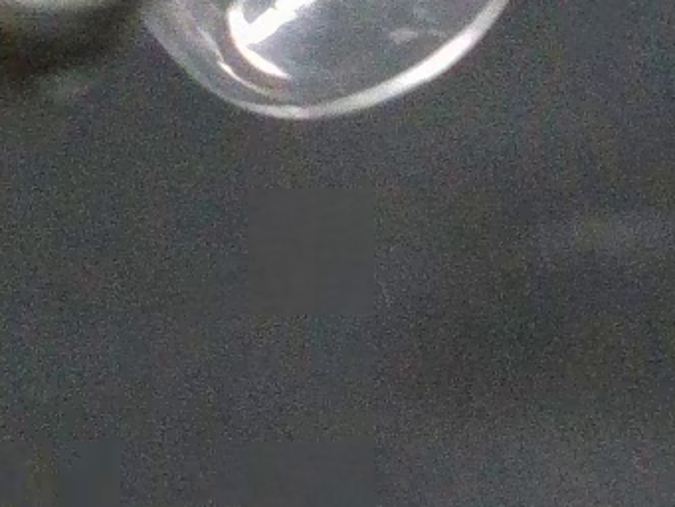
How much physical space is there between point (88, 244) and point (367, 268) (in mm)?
72

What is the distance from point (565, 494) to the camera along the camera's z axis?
0.710ft

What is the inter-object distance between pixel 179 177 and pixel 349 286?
7.1 centimetres

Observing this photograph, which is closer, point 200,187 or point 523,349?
point 523,349

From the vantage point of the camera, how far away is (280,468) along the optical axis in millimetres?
231

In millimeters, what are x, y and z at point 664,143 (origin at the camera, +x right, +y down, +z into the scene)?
(84, -28, 308)

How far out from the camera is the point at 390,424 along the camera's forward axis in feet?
0.77

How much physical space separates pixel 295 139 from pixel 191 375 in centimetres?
9.8

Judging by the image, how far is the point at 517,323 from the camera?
0.841 feet

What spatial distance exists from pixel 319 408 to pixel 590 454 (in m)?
0.06

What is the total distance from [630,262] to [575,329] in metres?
0.03

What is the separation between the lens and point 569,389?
23.8 cm

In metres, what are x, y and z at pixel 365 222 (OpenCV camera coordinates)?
(0.007, -0.008, 0.295)

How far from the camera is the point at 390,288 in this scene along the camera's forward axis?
272mm

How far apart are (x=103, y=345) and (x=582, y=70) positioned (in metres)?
0.16

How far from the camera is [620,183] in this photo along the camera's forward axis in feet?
0.97

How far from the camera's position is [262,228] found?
29.9 cm

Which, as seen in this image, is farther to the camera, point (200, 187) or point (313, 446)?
point (200, 187)

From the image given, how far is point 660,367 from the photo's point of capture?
0.790ft

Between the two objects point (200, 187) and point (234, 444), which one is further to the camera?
point (200, 187)

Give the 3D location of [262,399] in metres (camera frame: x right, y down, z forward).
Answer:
(-0.015, 0.030, 0.248)
